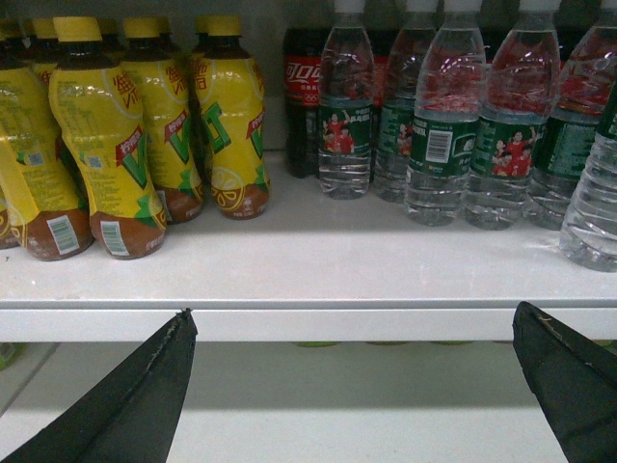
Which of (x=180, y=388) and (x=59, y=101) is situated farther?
(x=59, y=101)

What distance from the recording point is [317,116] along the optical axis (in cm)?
48.7

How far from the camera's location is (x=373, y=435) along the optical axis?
48.6 cm

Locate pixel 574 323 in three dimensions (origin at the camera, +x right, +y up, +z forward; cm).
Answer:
(21.7, -6.9, 32.3)

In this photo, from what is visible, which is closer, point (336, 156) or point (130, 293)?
point (130, 293)

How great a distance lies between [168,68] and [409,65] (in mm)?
238

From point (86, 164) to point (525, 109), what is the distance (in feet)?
1.274

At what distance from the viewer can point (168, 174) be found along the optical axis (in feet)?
1.313

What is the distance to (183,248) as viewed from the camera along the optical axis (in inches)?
15.38

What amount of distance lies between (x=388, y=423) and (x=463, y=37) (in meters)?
0.450

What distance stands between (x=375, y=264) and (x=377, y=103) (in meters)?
0.201

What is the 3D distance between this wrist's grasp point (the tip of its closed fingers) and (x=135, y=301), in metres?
0.274

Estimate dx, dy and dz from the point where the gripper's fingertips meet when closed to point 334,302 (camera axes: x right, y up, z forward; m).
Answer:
(0.006, -0.028, 0.223)

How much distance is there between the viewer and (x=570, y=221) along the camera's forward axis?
0.361 meters

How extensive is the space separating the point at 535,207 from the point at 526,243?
5.0cm

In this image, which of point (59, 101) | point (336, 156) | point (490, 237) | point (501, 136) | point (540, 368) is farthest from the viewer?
point (336, 156)

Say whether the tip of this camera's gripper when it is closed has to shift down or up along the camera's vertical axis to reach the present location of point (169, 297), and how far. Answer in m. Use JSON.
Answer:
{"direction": "down", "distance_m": 0.025}

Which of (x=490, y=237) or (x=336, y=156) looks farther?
(x=336, y=156)

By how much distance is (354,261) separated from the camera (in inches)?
14.64

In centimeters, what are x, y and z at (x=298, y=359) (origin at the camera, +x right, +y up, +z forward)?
(-2.7, -18.0, 59.1)

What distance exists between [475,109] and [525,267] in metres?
0.157

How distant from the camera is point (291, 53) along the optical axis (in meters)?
0.465

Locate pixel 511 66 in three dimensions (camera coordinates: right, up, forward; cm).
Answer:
(17.5, 15.8, 34.5)

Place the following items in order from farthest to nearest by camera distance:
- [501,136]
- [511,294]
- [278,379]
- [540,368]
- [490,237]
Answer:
[278,379], [490,237], [501,136], [511,294], [540,368]

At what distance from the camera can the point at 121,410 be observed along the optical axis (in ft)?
0.220

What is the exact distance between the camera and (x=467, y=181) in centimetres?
40.9

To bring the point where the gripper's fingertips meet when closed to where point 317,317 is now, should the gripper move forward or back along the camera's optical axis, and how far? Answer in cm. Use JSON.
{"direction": "forward", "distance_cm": 22.1}
